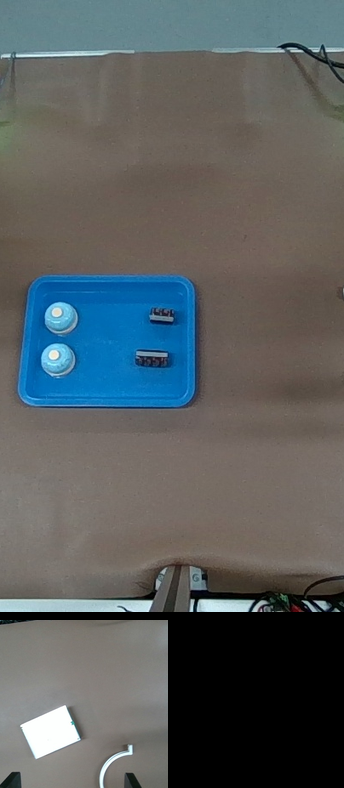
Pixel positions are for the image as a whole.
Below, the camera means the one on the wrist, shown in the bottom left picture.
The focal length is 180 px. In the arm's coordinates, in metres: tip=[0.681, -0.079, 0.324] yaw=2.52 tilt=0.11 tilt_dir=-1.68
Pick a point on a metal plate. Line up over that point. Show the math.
Metal plate: pixel (51, 731)
Where the gripper would land: (86, 739)
Error right in the image ~ -0.090 m
Error up in the image ~ 0.024 m
Image right, in the arm's axes = (cos(yaw), sin(yaw)) = (cos(2.52), sin(2.52)) = (-0.813, 0.582)
Image up, in the arm's axes = (-sin(yaw), cos(yaw)) = (-0.582, -0.813)
Move = error right * image right + error up * image up = -0.090 * (-0.813, 0.582) + 0.024 * (-0.582, -0.813) = (0.059, -0.072) m
New position = tip + move = (0.681, -0.079) + (0.059, -0.072) = (0.740, -0.151) m
Length of the move = sqrt(0.059**2 + (-0.072)**2) = 0.093 m
Lined up before moving (within 0.02 m)? 0.093 >= 0.02, so no
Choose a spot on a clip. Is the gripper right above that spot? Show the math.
Clip: pixel (102, 778)
Where the gripper would land: (86, 739)
Error right in the image ~ 0.041 m
Error up in the image ~ -0.104 m
Image right, in the arm's axes = (cos(yaw), sin(yaw)) = (cos(2.52), sin(2.52)) = (-0.813, 0.582)
Image up, in the arm's axes = (-sin(yaw), cos(yaw)) = (-0.582, -0.813)
Move = error right * image right + error up * image up = 0.041 * (-0.813, 0.582) + (-0.104) * (-0.582, -0.813) = (0.027, 0.108) m
New position = tip + move = (0.681, -0.079) + (0.027, 0.108) = (0.708, 0.029) m
Length of the move = sqrt(0.027**2 + 0.108**2) = 0.111 m
Lined up (within 0.02 m)? 0.111 >= 0.02, so no
